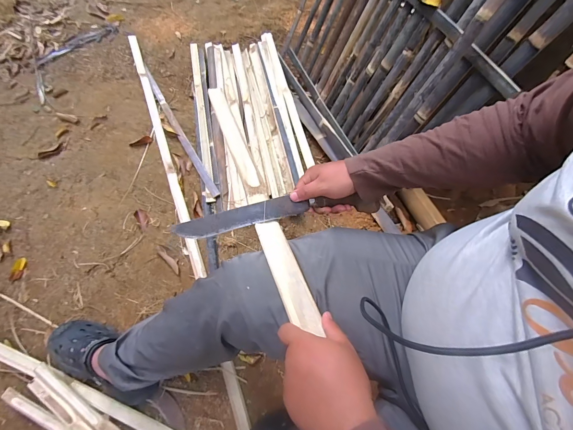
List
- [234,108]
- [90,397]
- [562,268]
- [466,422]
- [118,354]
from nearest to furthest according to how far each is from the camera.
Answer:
[562,268] < [466,422] < [118,354] < [90,397] < [234,108]

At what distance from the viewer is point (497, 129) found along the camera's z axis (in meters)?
0.385

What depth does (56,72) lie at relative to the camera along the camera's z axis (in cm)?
125.6

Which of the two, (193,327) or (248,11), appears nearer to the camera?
(193,327)

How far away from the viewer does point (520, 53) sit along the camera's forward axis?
1.959 ft

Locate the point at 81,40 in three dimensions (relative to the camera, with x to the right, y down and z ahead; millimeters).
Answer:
(-942, -802, 1345)

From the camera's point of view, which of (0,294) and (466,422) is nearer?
(466,422)

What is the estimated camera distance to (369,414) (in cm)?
27.9

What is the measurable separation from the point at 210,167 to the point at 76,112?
0.626 m

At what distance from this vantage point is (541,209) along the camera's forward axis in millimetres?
246

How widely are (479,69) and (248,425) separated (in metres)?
0.984

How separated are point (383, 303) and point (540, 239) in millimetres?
221

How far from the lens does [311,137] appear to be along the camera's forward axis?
1121mm

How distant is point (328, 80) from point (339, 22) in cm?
19.1

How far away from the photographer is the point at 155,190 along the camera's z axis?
39.20 inches

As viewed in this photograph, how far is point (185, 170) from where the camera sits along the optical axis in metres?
1.041

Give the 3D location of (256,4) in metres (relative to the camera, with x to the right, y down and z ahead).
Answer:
(-0.159, -1.132, 1.573)

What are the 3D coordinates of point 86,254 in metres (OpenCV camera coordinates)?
(-0.607, 0.118, 0.886)

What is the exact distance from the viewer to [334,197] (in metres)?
0.485

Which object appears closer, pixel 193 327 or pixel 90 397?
pixel 193 327

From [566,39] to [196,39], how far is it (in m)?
1.371

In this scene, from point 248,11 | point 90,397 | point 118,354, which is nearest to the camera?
point 118,354

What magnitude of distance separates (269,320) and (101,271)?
2.261 feet
